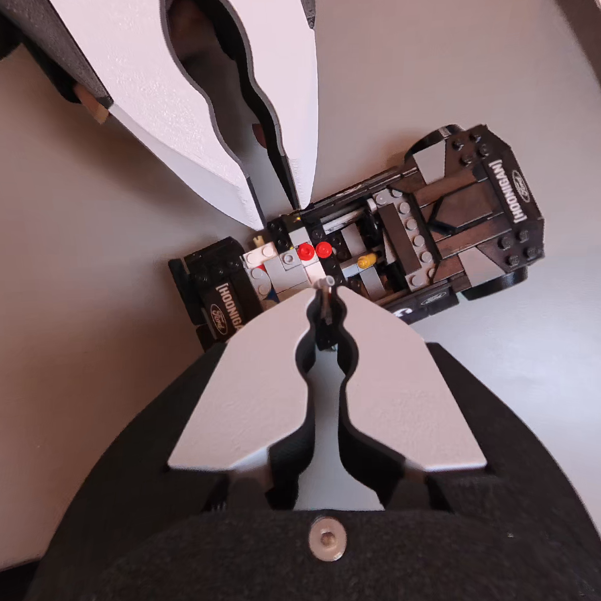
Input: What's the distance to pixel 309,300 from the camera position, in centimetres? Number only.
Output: 11.6
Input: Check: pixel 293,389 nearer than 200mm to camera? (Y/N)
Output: Y.
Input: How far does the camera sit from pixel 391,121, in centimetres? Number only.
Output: 17.0
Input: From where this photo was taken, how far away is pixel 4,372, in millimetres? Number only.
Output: 195
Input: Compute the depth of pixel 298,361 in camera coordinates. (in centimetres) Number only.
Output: 9.2
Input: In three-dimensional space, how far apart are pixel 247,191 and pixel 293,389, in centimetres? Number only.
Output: 7.1
